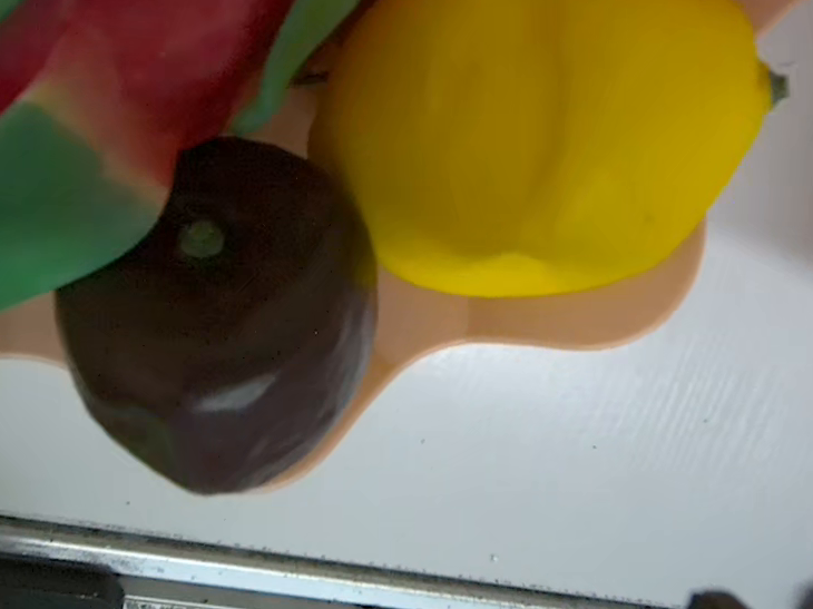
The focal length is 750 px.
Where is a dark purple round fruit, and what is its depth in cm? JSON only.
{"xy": [221, 326], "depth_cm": 12.0}
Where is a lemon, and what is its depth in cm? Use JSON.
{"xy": [547, 104], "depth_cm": 12.2}
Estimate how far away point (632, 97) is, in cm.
12.1
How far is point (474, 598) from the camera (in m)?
0.270
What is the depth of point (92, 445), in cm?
23.4
